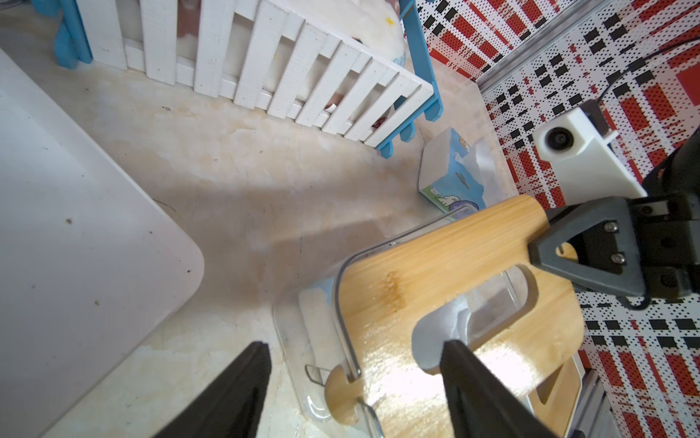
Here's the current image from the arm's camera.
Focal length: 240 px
I want to know how far the surface at (72, 174) is from the camera. No need to be exact. Say it as you would aloud.

sixteen centimetres

Compute the depth of the surface at (544, 338) in camera coordinates. No need to be exact. Say it as you would aloud.

sixteen centimetres

What is the distance between the camera and the surface at (128, 237)? No need to be exact. Say it as you would aloud.

sixteen centimetres

does the surface at (288, 76) exceed 9.1 centimetres in distance from the camera
(Y/N)

Y

Could you estimate how far the surface at (577, 89) is from the camera? No need to be exact. Say it as you would aloud.

fifty-eight centimetres

From the camera's point of view, which is nearer: the surface at (141, 315) or the surface at (509, 24)?

the surface at (141, 315)

Report the point-to-point distance between the surface at (288, 76) and the surface at (509, 24). No need to be exact. Say it as you would aloud.

sixty-four centimetres

